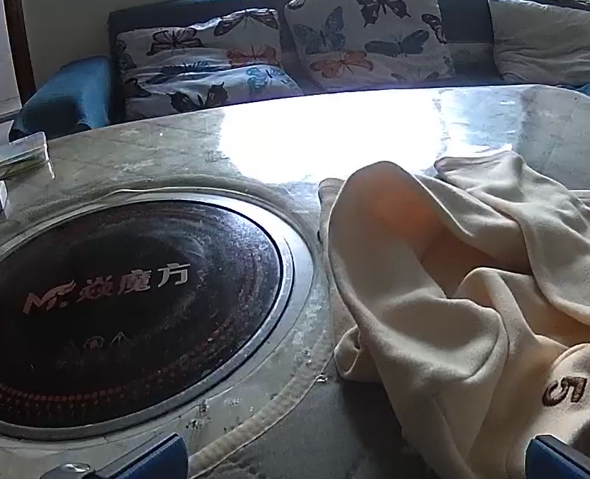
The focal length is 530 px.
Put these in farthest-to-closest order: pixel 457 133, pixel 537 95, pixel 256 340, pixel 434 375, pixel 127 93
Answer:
pixel 127 93
pixel 537 95
pixel 457 133
pixel 256 340
pixel 434 375

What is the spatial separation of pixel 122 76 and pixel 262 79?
51.2cm

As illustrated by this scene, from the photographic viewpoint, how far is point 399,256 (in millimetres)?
262

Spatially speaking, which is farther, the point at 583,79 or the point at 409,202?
the point at 583,79

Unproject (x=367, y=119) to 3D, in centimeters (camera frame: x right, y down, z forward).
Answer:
(7.5, -12.8, 54.7)

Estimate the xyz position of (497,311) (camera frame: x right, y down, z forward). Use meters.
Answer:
(0.088, 0.030, 0.217)

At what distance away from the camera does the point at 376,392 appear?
0.224 m

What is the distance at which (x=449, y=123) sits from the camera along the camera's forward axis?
0.533 m

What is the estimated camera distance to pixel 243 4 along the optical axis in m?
1.890

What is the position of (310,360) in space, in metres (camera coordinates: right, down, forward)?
(0.007, 0.057, 0.244)

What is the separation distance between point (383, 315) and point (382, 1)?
6.388 ft

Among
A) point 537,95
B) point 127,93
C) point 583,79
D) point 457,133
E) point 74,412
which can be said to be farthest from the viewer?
point 583,79

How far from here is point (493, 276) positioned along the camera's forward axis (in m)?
0.239

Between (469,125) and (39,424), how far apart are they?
1.564 feet

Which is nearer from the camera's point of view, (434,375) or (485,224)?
(434,375)

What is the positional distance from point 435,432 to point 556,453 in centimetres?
6.3

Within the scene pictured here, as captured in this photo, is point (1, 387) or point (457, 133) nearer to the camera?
point (1, 387)

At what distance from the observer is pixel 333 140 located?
19.49 inches

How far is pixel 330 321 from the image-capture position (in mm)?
269

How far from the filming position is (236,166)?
455 millimetres

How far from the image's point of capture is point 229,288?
0.308 m

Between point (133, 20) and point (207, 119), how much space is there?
154.6cm

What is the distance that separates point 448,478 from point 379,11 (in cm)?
199.9
